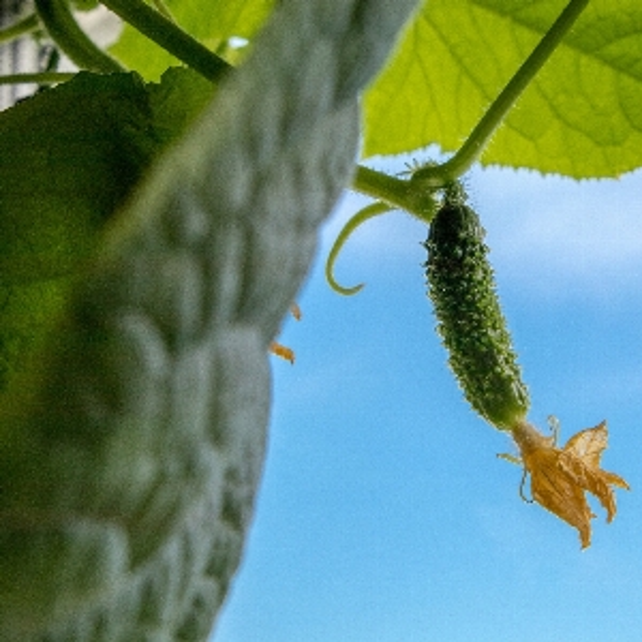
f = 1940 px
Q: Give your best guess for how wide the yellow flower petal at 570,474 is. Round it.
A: about 0.02 metres
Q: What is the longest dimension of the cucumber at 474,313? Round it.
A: about 0.06 metres
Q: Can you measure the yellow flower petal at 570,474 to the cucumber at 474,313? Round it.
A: about 0.05 metres
